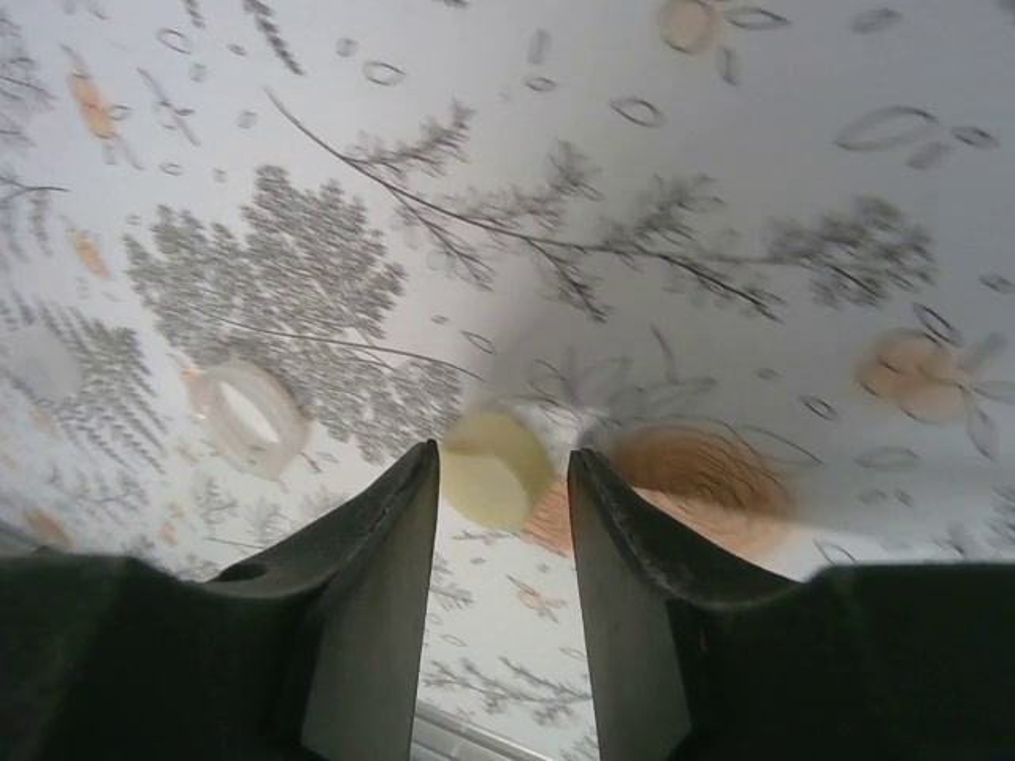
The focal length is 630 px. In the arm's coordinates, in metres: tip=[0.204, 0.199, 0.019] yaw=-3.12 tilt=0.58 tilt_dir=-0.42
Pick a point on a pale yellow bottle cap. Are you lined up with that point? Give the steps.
Pale yellow bottle cap: pixel (495, 466)
Where the gripper would land: (503, 458)
Error right in the image ~ 0.002 m
Error up in the image ~ 0.003 m
Image right, in the arm's axes = (cos(yaw), sin(yaw)) = (cos(-3.12), sin(-3.12)) = (-1.000, -0.022)
Image up, in the arm's axes = (-sin(yaw), cos(yaw)) = (0.022, -1.000)
Move = error right * image right + error up * image up = 0.002 * (-1.000, -0.022) + 0.003 * (0.022, -1.000) = (-0.002, -0.003) m
Target = tip + move = (0.204, 0.199) + (-0.002, -0.003) = (0.202, 0.196) m
Length of the move = sqrt((-0.002)**2 + (-0.003)**2) = 0.004 m
Lined up (within 0.02 m)? 0.004 < 0.02, so yes
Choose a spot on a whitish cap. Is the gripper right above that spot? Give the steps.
Whitish cap: pixel (248, 416)
Where the gripper would land: (503, 458)
Error right in the image ~ -0.105 m
Error up in the image ~ -0.034 m (measured parallel to the ground, though from here the point appears above the landing spot)
Image right, in the arm's axes = (cos(yaw), sin(yaw)) = (cos(-3.12), sin(-3.12)) = (-1.000, -0.022)
Image up, in the arm's axes = (-sin(yaw), cos(yaw)) = (0.022, -1.000)
Move = error right * image right + error up * image up = -0.105 * (-1.000, -0.022) + (-0.034) * (0.022, -1.000) = (0.104, 0.036) m
Target = tip + move = (0.204, 0.199) + (0.104, 0.036) = (0.308, 0.235) m
Length of the move = sqrt(0.104**2 + 0.036**2) = 0.110 m
Lined up (within 0.02 m)? 0.110 >= 0.02, so no
